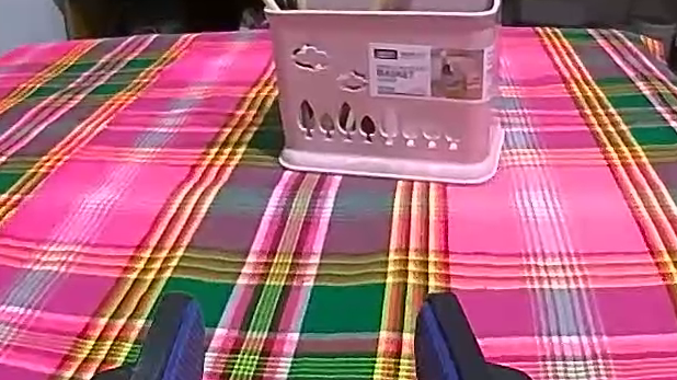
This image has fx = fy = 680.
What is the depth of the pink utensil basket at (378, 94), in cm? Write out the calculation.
True size: about 14.0 cm
Opposite edges: (274, 61), (495, 62)
Size in pixels = sqrt((495 - 274)^2 + (62 - 61)^2) = 221 px
Depth = focal length * true size / size in pixels = 680 * 14.0 / 221 = 43.1 cm
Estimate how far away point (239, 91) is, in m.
0.611
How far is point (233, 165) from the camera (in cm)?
46.7
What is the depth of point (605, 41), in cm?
68.0
